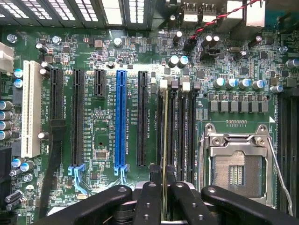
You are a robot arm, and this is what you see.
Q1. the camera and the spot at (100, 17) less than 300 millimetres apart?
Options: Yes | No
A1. Yes

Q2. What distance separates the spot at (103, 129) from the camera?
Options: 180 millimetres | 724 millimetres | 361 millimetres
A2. 180 millimetres

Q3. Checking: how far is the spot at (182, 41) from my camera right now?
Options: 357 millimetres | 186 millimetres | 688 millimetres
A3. 186 millimetres

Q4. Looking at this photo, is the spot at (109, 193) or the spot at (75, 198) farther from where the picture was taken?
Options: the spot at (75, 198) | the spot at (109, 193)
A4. the spot at (75, 198)

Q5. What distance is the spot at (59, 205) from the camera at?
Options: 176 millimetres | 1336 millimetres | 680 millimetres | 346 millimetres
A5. 176 millimetres

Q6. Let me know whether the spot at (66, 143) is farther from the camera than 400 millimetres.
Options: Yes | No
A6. No

